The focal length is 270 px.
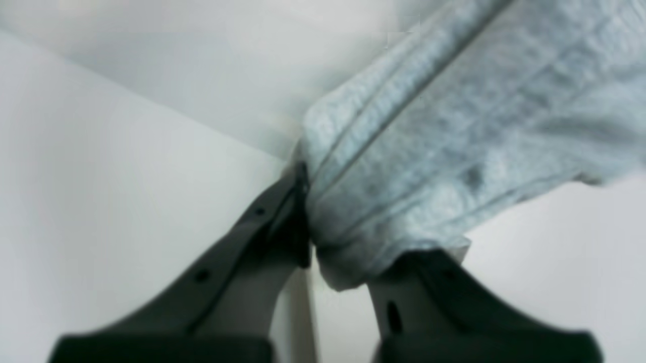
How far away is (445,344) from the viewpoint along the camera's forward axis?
41 millimetres

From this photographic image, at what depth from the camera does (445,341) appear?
1.60 inches

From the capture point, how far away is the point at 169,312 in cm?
5.4

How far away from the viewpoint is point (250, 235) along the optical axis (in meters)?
0.075

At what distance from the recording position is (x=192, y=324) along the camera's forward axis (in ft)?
0.166

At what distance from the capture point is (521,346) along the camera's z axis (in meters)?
0.041

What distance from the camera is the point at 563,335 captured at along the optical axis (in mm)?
42

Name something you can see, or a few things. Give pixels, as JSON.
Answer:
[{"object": "T-shirt", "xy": [454, 131]}]
